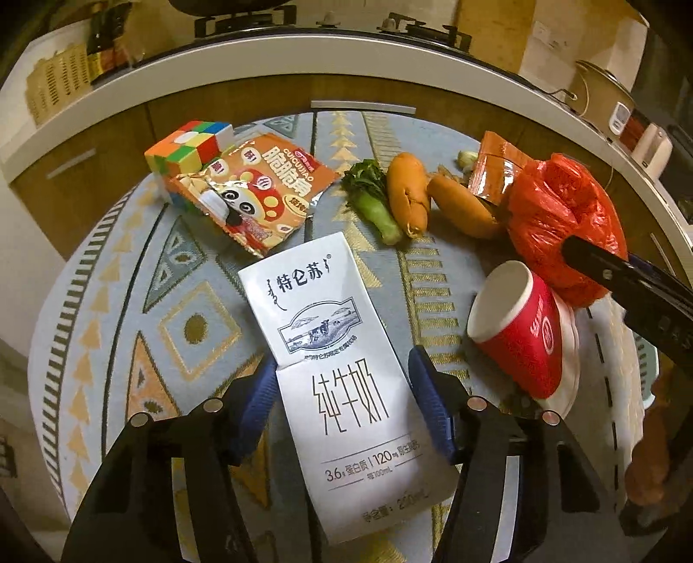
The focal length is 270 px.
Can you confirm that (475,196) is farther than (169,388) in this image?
Yes

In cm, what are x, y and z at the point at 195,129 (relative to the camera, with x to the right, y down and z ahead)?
(-11.8, -12.3, 15.7)

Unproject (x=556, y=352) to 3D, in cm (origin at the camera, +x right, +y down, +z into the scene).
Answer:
(11.2, 3.5, 10.6)

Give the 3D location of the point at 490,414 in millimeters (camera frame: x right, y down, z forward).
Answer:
(46, 40, 68)

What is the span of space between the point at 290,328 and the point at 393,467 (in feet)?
0.239

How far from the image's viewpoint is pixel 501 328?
10.8cm

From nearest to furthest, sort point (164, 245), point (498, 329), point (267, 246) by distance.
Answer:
point (498, 329) → point (267, 246) → point (164, 245)

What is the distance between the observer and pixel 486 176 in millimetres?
157

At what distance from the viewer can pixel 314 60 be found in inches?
8.74

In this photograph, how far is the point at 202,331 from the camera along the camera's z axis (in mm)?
135

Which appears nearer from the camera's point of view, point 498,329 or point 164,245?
point 498,329

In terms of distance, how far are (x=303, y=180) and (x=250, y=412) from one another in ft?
0.553

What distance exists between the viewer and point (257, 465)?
10.2 cm

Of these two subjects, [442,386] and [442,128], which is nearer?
[442,386]

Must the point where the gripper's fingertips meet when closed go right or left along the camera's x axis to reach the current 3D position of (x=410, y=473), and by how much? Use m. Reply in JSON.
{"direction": "right", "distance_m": 0.025}

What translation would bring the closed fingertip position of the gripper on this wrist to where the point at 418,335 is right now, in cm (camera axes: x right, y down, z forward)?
(4.1, -0.7, 1.3)

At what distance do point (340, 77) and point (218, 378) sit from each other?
0.338m

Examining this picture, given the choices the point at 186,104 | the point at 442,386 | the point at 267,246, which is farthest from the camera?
the point at 186,104

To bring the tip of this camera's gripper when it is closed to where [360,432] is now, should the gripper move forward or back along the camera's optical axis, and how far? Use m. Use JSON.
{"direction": "back", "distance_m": 0.036}

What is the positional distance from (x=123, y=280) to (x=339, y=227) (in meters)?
0.168

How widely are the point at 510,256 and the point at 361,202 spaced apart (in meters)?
0.125

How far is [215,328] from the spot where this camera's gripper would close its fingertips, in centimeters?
7.5

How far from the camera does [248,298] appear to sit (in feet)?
0.374

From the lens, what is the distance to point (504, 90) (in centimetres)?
25.9

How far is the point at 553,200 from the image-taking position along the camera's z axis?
0.384 ft

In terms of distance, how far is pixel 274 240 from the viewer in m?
0.146

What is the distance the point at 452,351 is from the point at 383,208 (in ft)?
0.337
